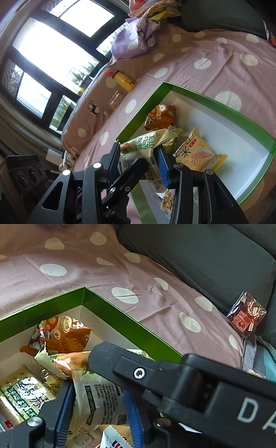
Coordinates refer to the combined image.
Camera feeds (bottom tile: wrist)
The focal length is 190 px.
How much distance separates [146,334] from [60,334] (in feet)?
0.37

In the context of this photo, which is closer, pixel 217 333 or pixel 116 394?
pixel 116 394

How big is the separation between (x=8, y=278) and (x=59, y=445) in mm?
408

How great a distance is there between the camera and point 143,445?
0.222ft

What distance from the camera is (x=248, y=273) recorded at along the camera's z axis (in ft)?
1.97

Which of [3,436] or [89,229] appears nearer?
[3,436]

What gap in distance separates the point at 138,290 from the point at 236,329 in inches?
13.44

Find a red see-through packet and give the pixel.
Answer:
(246, 318)

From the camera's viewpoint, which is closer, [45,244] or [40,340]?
[40,340]

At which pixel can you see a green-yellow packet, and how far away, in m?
[22, 396], 0.170 m

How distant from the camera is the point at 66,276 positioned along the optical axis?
418 mm

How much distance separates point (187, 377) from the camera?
53mm

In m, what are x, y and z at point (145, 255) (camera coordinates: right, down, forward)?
(0.039, -0.322, 0.718)

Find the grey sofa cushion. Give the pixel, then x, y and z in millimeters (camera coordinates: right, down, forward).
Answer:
[196,253], at (228, -302, 642)

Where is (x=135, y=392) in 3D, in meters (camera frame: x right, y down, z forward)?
(0.000, 0.023, 0.077)

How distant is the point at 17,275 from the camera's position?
0.35m

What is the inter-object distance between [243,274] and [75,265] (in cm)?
57.6

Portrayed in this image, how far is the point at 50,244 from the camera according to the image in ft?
1.71

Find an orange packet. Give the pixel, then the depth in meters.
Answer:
(65,334), 0.230 meters

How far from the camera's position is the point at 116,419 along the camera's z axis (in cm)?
10.8

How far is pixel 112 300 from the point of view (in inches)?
16.37

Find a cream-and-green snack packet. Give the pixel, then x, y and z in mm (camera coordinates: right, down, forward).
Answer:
(100, 402), at (-20, 37, 100)

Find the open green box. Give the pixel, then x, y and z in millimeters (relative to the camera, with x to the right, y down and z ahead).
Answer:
[28, 309], at (-133, -34, 205)
